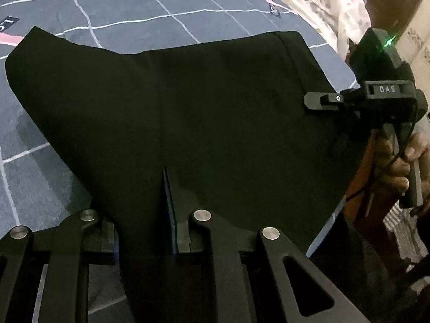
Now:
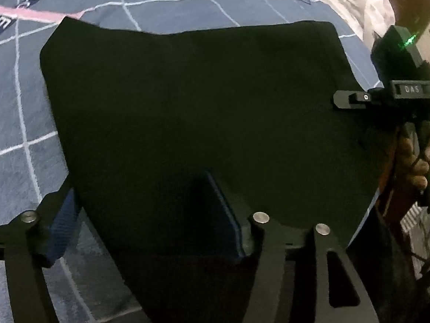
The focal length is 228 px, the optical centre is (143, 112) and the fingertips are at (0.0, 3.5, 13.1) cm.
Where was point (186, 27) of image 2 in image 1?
[151, 47]
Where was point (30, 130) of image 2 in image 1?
[4, 149]
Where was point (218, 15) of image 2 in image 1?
[183, 35]
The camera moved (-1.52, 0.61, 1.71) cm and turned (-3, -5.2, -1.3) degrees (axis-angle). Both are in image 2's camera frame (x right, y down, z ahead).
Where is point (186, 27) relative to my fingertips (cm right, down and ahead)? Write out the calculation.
In image 1: (151, 47)
Lens distortion: too large to triangulate
Depth by eye ≈ 22.6 cm
Right of the camera ≈ 4.6 cm
Down from the camera ≈ -8.9 cm
Offset = (right, down, depth) − fingertips = (4.6, -8.9, 22.6) − (0.0, 3.5, 13.1) = (4.6, -12.4, 9.5) cm
Is that point where the fingertips would close? no
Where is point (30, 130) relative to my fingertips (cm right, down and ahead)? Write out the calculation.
In image 1: (4, 149)
Lens distortion: too large to triangulate
Depth by eye ≈ 14.5 cm
Right of the camera ≈ -7.9 cm
Down from the camera ≈ 1.3 cm
Offset = (right, down, depth) − fingertips = (-7.9, 1.3, 14.5) − (0.0, 3.5, 13.1) = (-7.9, -2.2, 1.4) cm
Is that point where the fingertips would close? no
